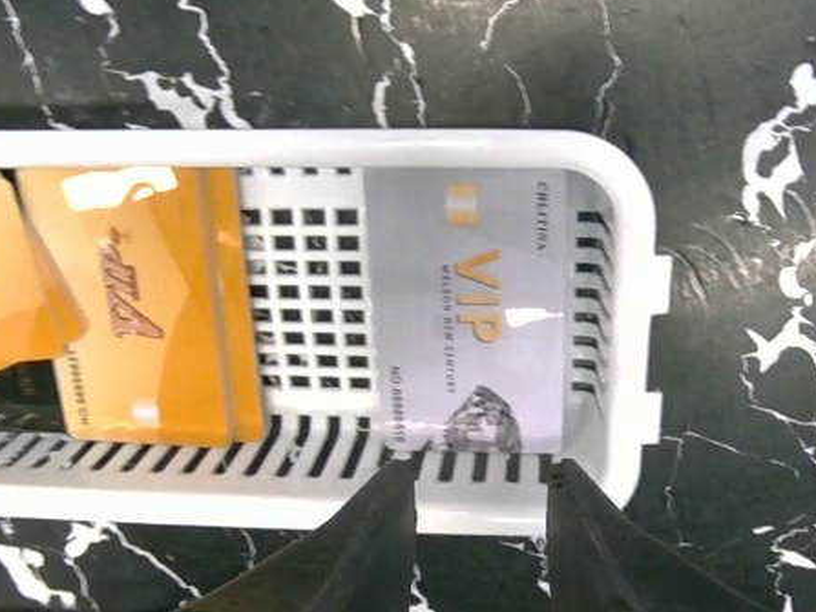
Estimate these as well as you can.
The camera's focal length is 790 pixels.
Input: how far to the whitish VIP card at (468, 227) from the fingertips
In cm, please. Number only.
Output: 8.8
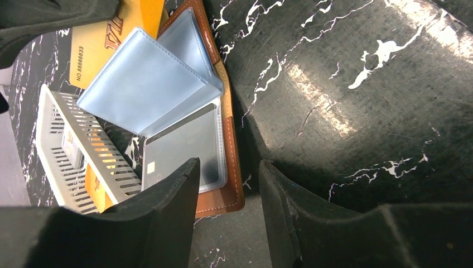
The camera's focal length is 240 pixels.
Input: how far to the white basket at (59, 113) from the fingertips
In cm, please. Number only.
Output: 22.8
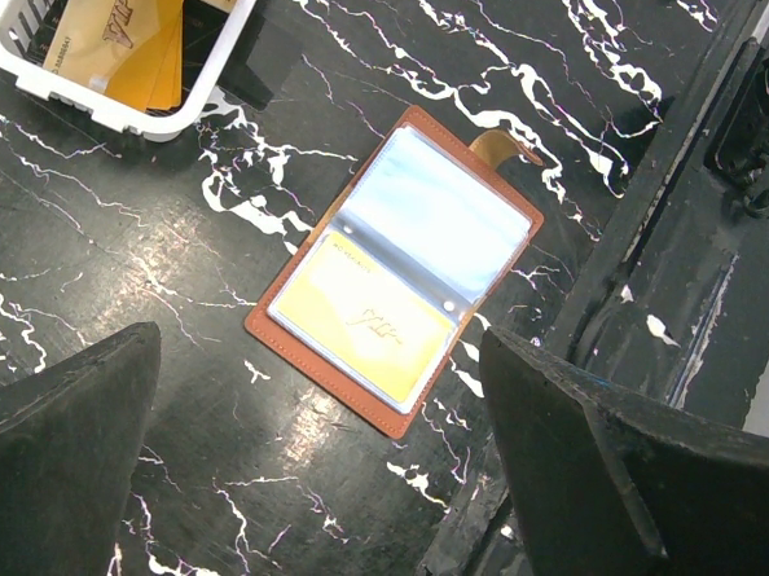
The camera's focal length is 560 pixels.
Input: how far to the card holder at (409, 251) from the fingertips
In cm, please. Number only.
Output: 17.2
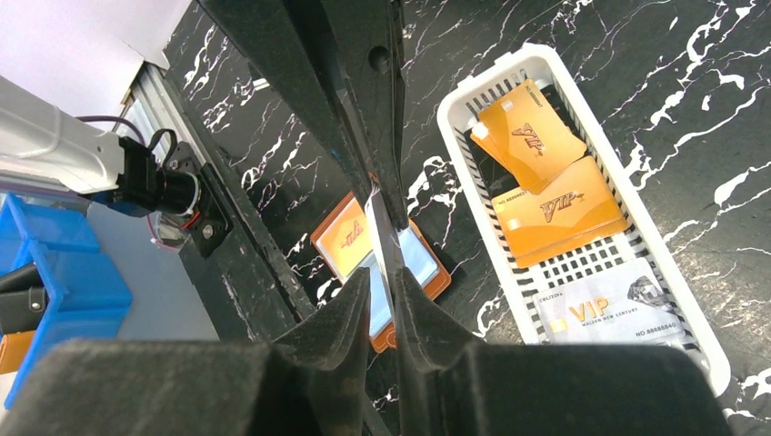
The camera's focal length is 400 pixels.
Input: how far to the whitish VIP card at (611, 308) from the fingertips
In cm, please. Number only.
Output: 22.0
